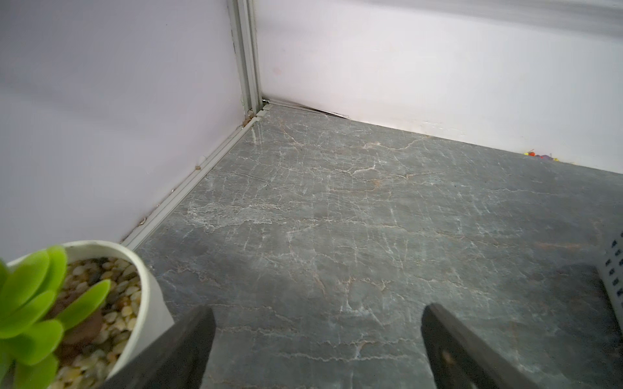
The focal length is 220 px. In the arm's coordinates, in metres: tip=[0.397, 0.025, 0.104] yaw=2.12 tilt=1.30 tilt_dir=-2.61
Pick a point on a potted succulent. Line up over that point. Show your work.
Potted succulent: at (83, 308)
Where the gripper would land: (304, 366)
Offset right in the picture ≈ -0.099 m
Offset up in the picture ≈ 0.002 m
Picture right, in the arm's axes = (cos(yaw), sin(yaw)) = (cos(2.12), sin(2.12)) = (-0.522, 0.853)
Picture up, in the arm's axes = (-sin(yaw), cos(yaw)) = (-0.853, -0.522)
Move = offset right * picture right + offset up * picture up = -0.099 * (-0.522, 0.853) + 0.002 * (-0.853, -0.522) = (0.050, -0.085) m
Goal = tip + move = (0.397, 0.025) + (0.050, -0.085) = (0.447, -0.060) m
Length of the move = sqrt(0.050^2 + (-0.085)^2) = 0.099 m
Lined up to begin with (within 0.02 m)? 0.099 >= 0.02, so no
